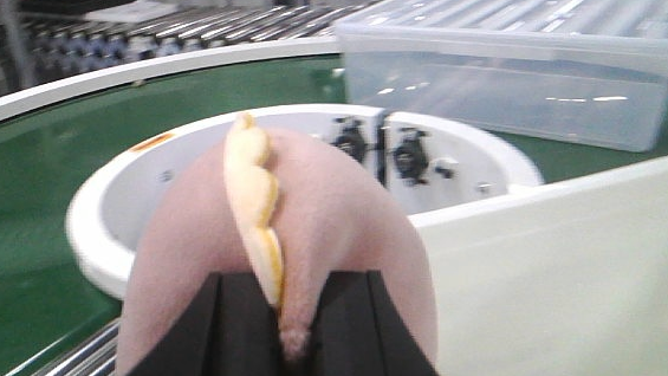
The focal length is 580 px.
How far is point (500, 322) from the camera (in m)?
0.378
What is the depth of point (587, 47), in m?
0.849
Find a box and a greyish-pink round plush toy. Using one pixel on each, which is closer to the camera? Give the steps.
Box: pixel (582, 65), depth ≈ 87.1 cm
Greyish-pink round plush toy: pixel (332, 220), depth ≈ 12.2 cm
Depths: 12.2 < 87.1
Answer: greyish-pink round plush toy
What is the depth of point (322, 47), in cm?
162.5
